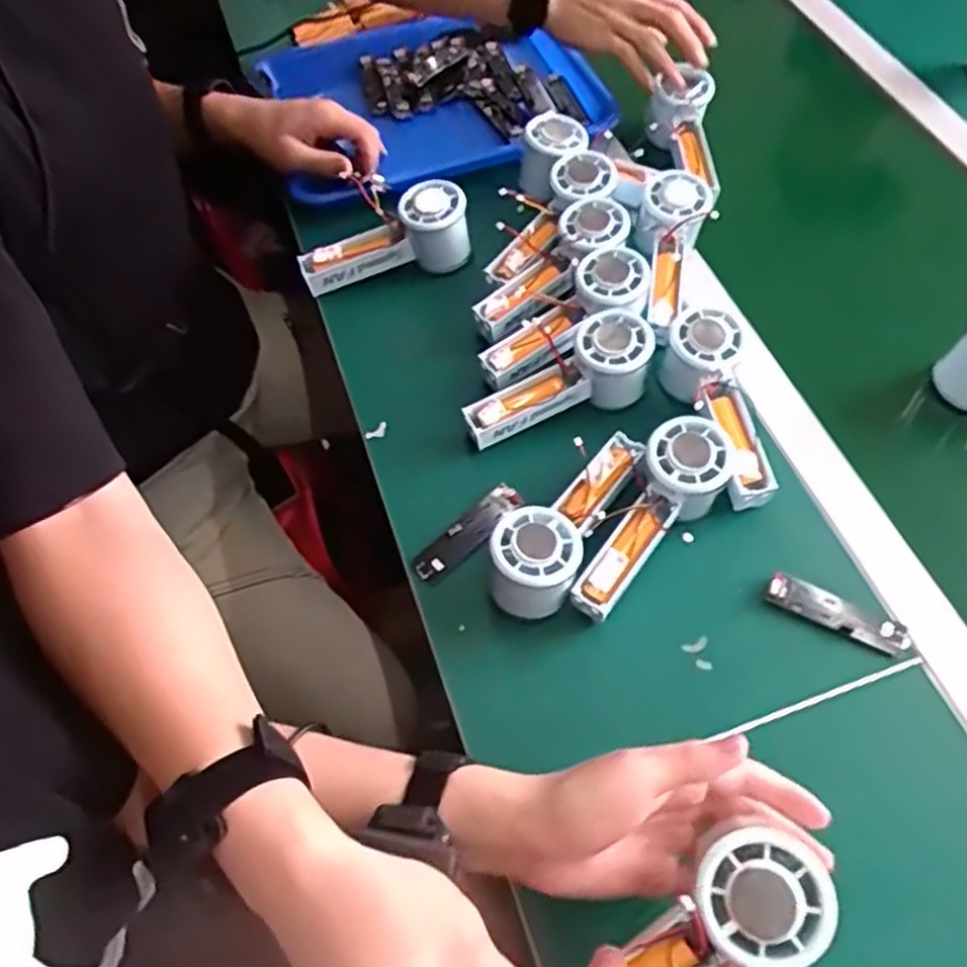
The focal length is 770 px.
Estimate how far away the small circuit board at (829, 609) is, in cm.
51.1
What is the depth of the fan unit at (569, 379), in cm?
59.4
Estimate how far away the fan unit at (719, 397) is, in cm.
56.2
